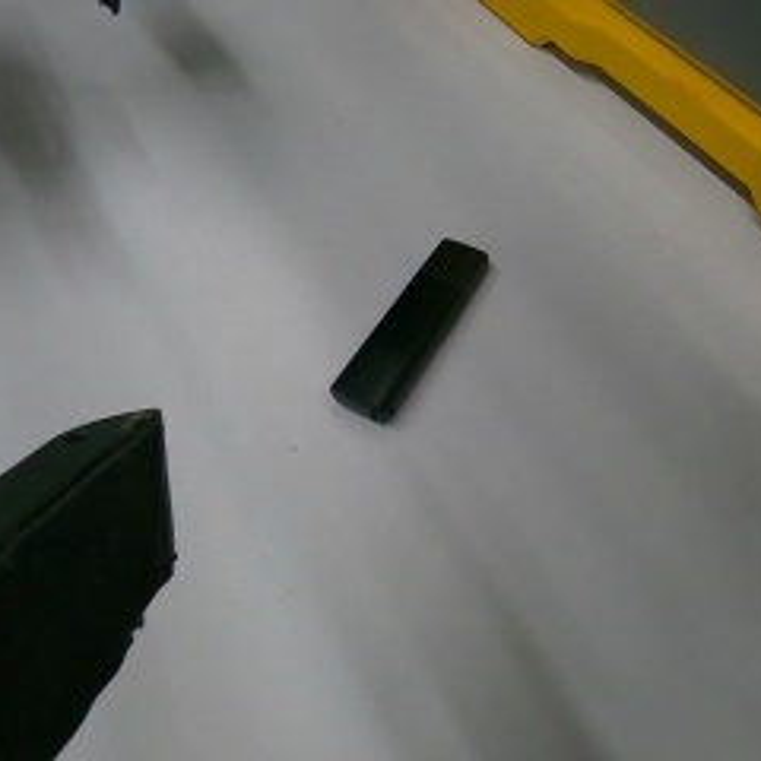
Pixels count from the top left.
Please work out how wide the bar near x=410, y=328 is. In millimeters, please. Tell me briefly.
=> The span of the bar near x=410, y=328 from edge to edge is 18 millimeters.
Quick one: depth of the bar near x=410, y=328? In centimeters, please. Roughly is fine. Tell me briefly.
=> Relative to the camera, the bar near x=410, y=328 sits at a depth of 19 centimeters.
